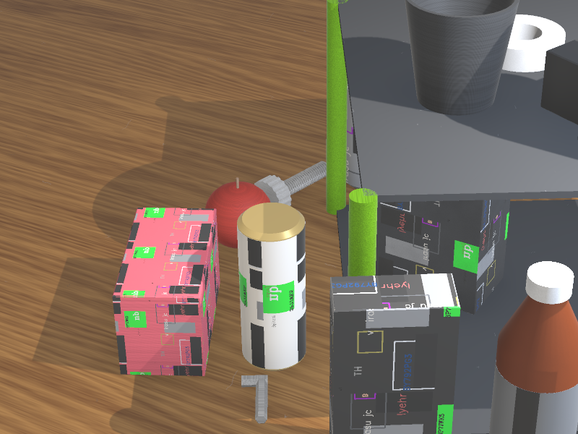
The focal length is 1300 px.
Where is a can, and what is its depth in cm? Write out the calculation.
Position in the image: (272, 285)
Opposite edges: (271, 202), (272, 370)
Apparent size = √((272 - 271)² + (370 - 202)²) = 168 px
Actual size ≈ 13.9 cm
Distance from the camera = focal length × actual size / apparent size = 1300 × 13.9 / 168 = 107.6 cm
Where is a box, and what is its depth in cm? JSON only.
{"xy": [167, 292], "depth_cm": 102.1}
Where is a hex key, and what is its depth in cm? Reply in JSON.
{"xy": [260, 394], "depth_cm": 102.6}
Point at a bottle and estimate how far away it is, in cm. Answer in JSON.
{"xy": [538, 359], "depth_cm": 85.5}
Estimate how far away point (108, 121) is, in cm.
143.1
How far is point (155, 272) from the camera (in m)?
1.045
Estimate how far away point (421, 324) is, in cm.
84.0
